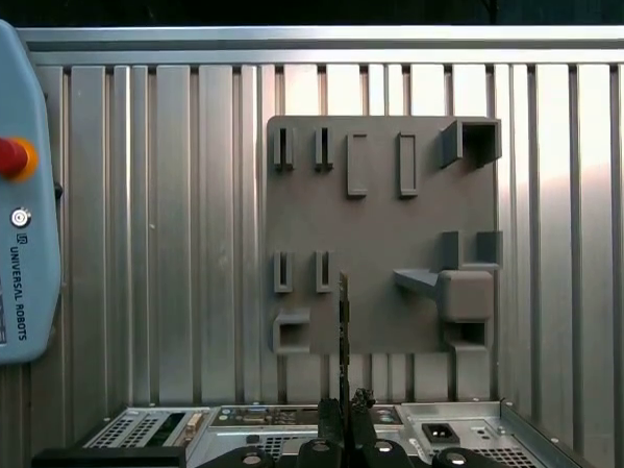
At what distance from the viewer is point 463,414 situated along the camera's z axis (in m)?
0.365

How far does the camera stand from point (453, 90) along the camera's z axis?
38.8cm

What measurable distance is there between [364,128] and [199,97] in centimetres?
15.6

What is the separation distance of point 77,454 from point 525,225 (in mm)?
396

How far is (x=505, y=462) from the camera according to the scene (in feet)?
0.951

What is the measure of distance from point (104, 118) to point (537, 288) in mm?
433

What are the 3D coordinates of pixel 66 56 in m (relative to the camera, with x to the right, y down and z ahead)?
(-0.229, -0.165, 0.387)

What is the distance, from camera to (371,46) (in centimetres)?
39.1

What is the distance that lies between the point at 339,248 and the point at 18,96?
11.88 inches

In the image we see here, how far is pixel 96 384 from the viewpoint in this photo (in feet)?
1.234

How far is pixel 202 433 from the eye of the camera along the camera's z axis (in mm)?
314

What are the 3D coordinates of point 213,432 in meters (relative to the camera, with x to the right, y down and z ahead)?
(-0.077, 0.154, 0.317)

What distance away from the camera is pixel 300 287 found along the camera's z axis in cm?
37.6

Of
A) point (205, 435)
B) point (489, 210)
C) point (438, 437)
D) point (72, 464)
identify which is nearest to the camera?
point (72, 464)

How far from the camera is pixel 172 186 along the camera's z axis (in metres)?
0.384

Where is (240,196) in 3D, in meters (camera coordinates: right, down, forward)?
(-0.066, -0.035, 0.383)

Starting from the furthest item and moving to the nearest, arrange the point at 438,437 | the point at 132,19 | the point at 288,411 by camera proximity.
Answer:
1. the point at 132,19
2. the point at 288,411
3. the point at 438,437

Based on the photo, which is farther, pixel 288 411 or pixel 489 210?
pixel 489 210

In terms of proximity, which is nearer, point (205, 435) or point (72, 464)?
point (72, 464)

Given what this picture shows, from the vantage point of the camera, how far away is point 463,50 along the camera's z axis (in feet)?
1.281

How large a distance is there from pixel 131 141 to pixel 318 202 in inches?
7.18

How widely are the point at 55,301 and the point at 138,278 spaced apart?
0.068m
